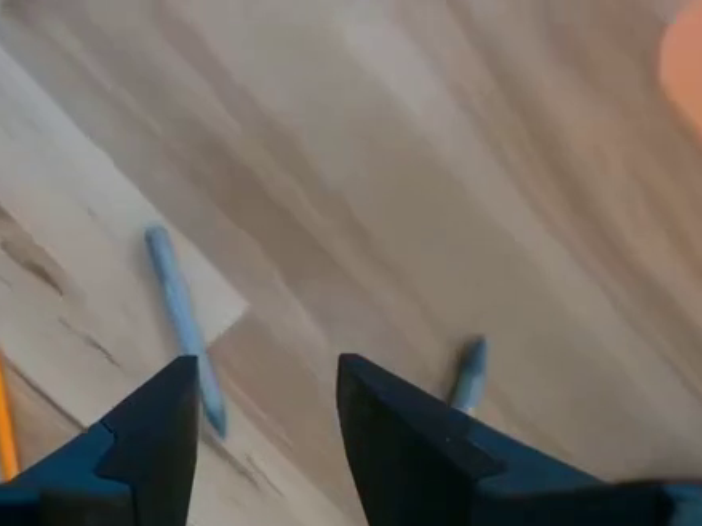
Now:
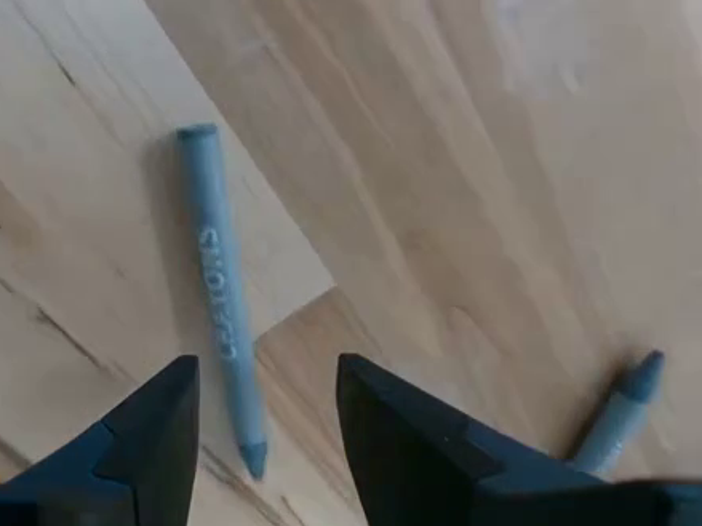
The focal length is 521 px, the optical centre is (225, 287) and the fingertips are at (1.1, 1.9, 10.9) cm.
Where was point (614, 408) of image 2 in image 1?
[464, 382]
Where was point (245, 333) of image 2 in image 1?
[196, 343]
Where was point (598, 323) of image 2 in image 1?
[439, 326]
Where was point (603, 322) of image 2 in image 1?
[442, 325]
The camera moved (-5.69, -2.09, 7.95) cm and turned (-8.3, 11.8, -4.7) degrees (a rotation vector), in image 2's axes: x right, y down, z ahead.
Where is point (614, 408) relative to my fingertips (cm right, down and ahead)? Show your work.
Match in image 1: (464, 382)
Lens distortion: small
With the camera's turn undone = (464, 382) rotated by (8.3, -11.8, 4.7) degrees = (336, 315)
Disparity in x = 336 - 614 = -278 px
Pixels from centre = 336 - 225 = 111 px
Depth = (focal length · move right - pixels from centre · move ahead) / disparity = (521 · (-5.69) - 111 · 7.95) / (-278) = (-2964.49 - 882.45) / (-278) = -3846.94 / (-278) = 13.8 cm
Right of the camera = (x - centre x) · depth / focal length = (614 - 225) · 13.8 / 521 = 10.3 cm
Down from the camera = (y - centre y) · depth / focal length = (408 - 287) · 13.8 / 521 = 3.2 cm
Offset = (right, down, depth) - fingertips = (10.3, 3.2, 13.8) - (1.1, 1.9, 10.9) = (9.2, 1.3, 2.9) cm
Is that point where the fingertips would close? no
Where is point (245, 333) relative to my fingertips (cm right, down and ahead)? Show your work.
Match in image 1: (196, 343)
Lens distortion: small
With the camera's turn undone = (196, 343) rotated by (8.3, -11.8, 4.7) degrees = (84, 261)
Disparity in x = 84 - 245 = -161 px
Pixels from centre = 84 - 225 = -141 px
Depth = (focal length · move right - pixels from centre · move ahead) / disparity = (521 · (-5.69) - (-141) · 7.95) / (-161) = (-2964.49 - (-1120.95)) / (-161) = -1843.54 / (-161) = 11.5 cm
Right of the camera = (x - centre x) · depth / focal length = (245 - 225) · 11.5 / 521 = 0.4 cm
Down from the camera = (y - centre y) · depth / focal length = (333 - 287) · 11.5 / 521 = 1.0 cm
Offset = (right, down, depth) - fingertips = (0.4, 1.0, 11.5) - (1.1, 1.9, 10.9) = (-0.7, -0.9, 0.6) cm
Is that point where the fingertips would close? maybe
